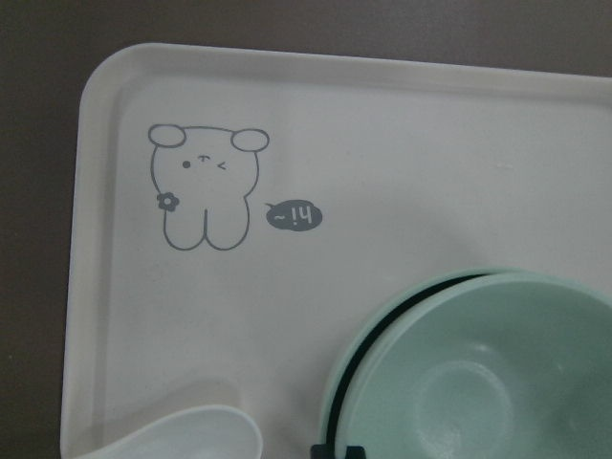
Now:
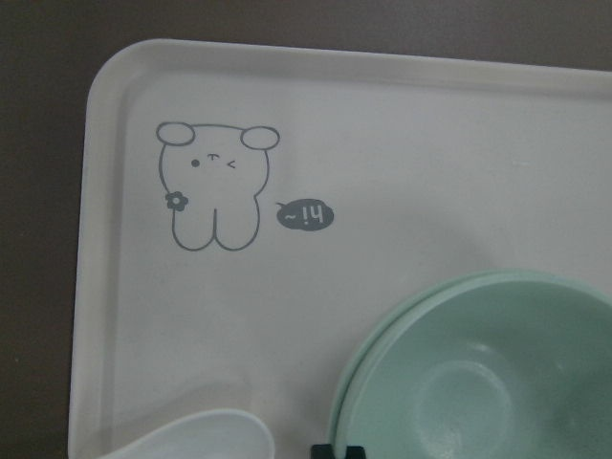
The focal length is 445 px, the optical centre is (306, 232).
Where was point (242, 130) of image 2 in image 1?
[232, 132]
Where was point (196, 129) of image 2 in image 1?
[187, 131]
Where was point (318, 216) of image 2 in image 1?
[307, 217]
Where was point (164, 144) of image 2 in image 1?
[156, 146]
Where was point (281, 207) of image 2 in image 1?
[271, 207]
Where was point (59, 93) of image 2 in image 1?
[53, 95]
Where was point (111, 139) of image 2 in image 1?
[104, 140]
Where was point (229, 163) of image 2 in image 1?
[219, 165]
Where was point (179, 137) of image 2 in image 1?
[170, 139]
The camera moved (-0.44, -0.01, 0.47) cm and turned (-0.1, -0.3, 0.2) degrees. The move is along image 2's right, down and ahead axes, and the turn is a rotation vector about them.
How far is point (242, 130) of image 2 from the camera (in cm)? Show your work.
In image 1: (232, 132)
Lens distortion: small
Corrected for the turn = (232, 132) rotated by (0.1, 0.3, -0.2) degrees = (234, 132)
Shift in x = 234 − 242 = -8 px, too small to triangulate
Depth by eye ≈ 22.3 cm
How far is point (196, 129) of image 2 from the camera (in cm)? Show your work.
In image 1: (187, 131)
Lens distortion: small
Corrected for the turn = (187, 131) rotated by (0.1, 0.3, -0.2) degrees = (189, 131)
Shift in x = 189 − 196 = -7 px, too small to triangulate
Depth by eye ≈ 22.0 cm
